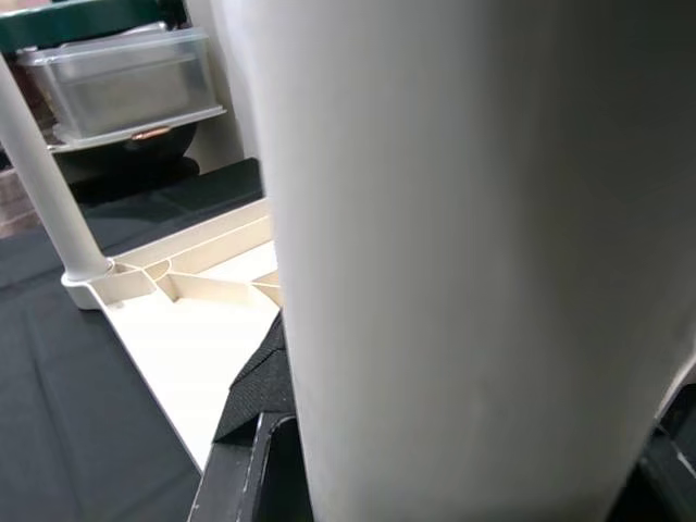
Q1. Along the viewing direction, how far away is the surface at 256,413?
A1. Maybe 6.6 cm.

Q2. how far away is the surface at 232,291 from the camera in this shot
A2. Depth: 43.0 cm.

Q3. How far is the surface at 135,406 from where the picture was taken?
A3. 36.9 cm, roughly.

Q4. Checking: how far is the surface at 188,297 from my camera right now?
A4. It's roughly 44.4 cm from the lens.

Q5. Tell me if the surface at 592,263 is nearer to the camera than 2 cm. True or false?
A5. false

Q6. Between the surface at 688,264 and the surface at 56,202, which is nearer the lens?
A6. The surface at 688,264, by the look of it.

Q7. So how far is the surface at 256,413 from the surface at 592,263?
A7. That's roughly 5.0 cm.

